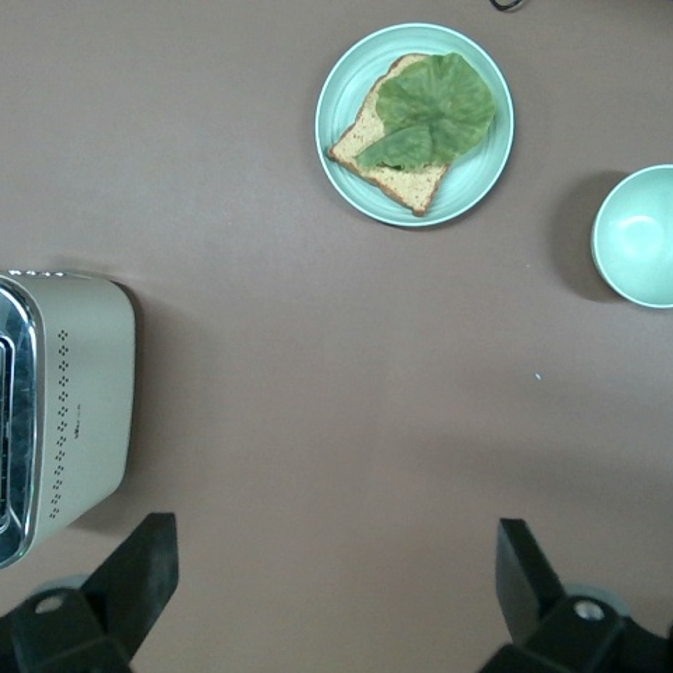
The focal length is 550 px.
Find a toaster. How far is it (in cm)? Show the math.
Pixel: (25, 351)
Edge pixels: (26, 271), (26, 553)
Apparent span = 553 - 271 = 282 px
Real span ≈ 24.2 cm
Distance from the camera = focal length · real span / apparent span = 550 · 24.2 / 282 = 47.2 cm
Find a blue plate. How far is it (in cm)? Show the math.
Pixel: (471, 175)
Edge pixels: (343, 196), (486, 53)
Apparent span = √((486 - 343)² + (196 - 53)²) = 202 px
Real span ≈ 20.2 cm
Distance from the camera = focal length · real span / apparent span = 550 · 20.2 / 202 = 55.0 cm
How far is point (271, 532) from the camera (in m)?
0.616
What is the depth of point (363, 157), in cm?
54.3
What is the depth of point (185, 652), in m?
0.635
